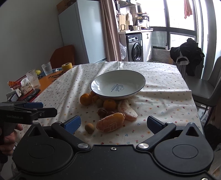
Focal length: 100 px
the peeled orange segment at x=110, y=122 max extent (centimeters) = 7.6
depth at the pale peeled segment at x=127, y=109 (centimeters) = 28.5
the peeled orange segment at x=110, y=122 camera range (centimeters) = 24.5
